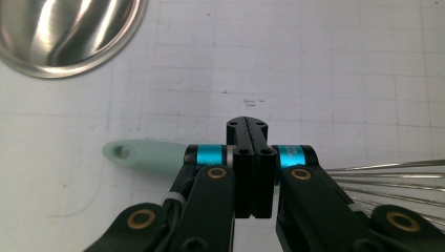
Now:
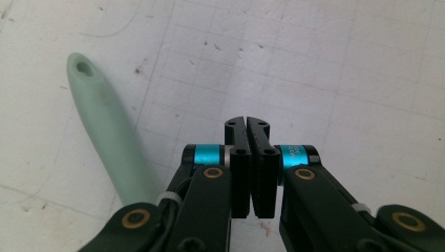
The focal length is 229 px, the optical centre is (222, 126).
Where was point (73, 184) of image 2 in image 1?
out of view
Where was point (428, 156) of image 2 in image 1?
out of view
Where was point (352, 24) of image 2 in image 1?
hidden
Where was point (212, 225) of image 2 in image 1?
on the gripper
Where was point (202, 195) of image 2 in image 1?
on the gripper
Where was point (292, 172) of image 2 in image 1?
on the gripper
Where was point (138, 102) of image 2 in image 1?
out of view
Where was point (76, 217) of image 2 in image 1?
out of view
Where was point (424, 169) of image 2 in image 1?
out of view
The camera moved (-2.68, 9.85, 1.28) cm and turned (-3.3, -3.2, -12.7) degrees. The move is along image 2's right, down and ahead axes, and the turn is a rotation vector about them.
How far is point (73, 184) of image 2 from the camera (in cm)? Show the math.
Same point in image 1: out of view, so can't triangulate
Depth by eye ≈ 15.8 cm
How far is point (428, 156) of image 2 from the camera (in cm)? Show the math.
Same point in image 1: out of view, so can't triangulate
Depth by eye ≈ 14.3 cm
